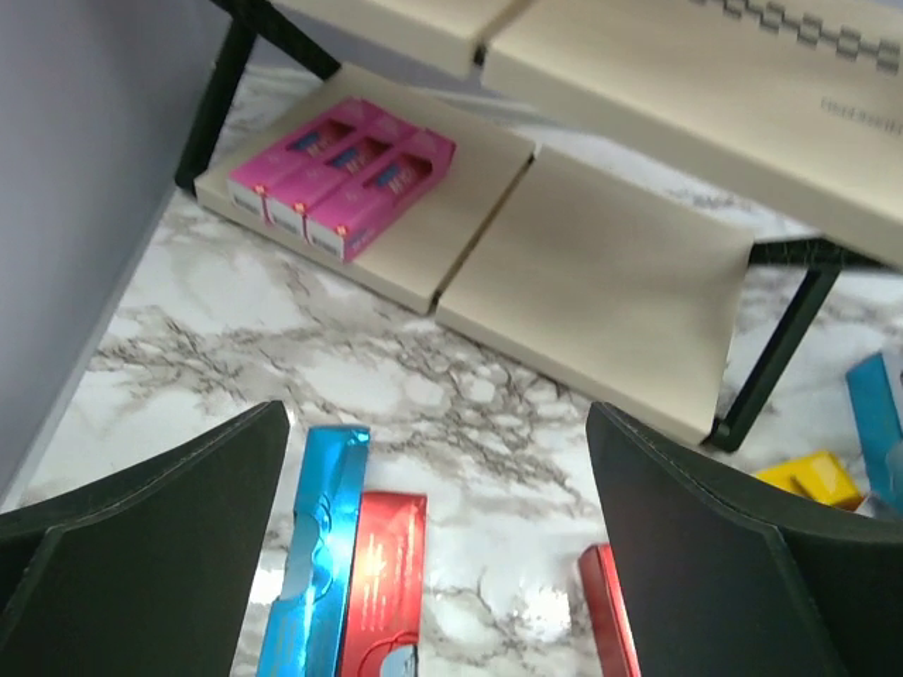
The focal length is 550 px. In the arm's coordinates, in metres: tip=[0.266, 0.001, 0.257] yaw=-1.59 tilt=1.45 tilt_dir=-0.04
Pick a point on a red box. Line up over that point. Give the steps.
Red box: at (387, 570)
Going straight down, the gripper lands at: (399, 566)
Gap right in the picture ≈ -0.007 m
Gap up in the picture ≈ -0.002 m
Picture right, in the arm's axes = (cos(yaw), sin(yaw)) = (cos(-1.59), sin(-1.59)) = (-0.019, -1.000)
Picture up, in the arm's axes = (-sin(yaw), cos(yaw)) = (1.000, -0.019)
Move = gap right * picture right + gap up * picture up = -0.007 * (-0.019, -1.000) + (-0.002) * (1.000, -0.019) = (-0.002, 0.007) m
Target = tip + move = (0.266, 0.001) + (-0.002, 0.007) = (0.264, 0.008) m
Length of the move = sqrt((-0.002)^2 + 0.007^2) = 0.007 m
Lined up to begin with (within 0.02 m)? 0.007 < 0.02, so yes
